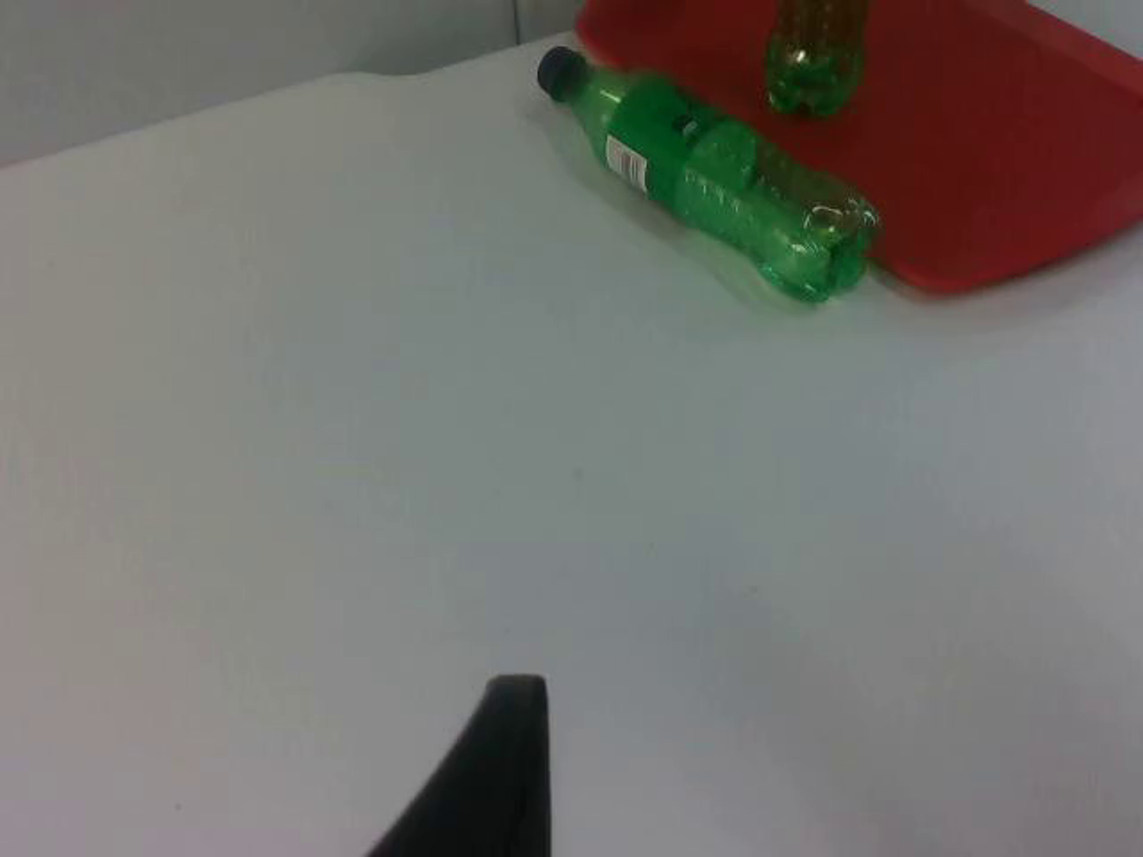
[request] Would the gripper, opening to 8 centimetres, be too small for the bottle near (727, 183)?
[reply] no
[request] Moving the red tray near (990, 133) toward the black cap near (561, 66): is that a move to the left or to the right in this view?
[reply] left
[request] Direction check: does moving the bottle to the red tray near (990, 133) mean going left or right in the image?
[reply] right
